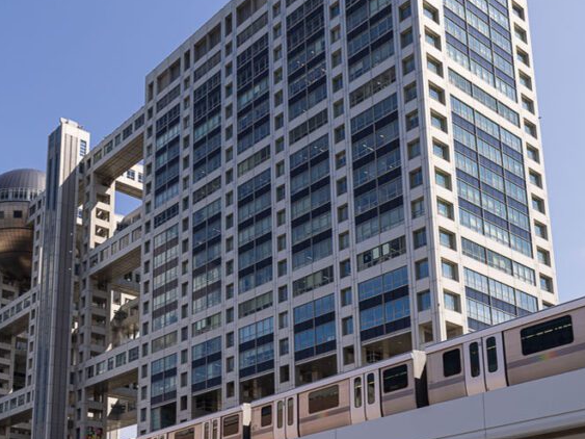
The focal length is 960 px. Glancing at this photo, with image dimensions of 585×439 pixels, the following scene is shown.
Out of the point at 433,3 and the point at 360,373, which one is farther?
the point at 433,3

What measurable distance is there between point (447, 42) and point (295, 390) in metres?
50.4

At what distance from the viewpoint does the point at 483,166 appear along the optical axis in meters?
80.4

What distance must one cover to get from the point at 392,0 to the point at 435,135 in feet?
41.6

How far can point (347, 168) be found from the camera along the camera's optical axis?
79.8 meters

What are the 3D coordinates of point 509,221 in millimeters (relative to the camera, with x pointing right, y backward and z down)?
(17933, -81476, 133)

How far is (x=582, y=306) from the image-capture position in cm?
2880

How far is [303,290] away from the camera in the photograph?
262 feet

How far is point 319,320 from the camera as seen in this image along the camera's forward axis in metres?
77.7

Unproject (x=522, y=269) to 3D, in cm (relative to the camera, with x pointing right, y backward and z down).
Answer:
(1871, -8046, 413)

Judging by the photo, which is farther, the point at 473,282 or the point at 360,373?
the point at 473,282

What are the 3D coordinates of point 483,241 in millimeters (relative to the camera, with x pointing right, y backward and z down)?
(14982, -77144, 1762)

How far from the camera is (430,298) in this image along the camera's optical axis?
230 feet

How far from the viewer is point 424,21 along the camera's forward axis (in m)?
78.7

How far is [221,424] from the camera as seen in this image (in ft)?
128

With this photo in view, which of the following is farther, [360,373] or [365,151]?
[365,151]

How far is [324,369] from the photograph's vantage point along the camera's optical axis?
3101 inches

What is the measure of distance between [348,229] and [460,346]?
46.7m

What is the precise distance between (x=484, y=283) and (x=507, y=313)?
143 inches

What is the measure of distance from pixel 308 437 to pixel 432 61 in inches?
1988

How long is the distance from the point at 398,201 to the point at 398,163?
307 cm
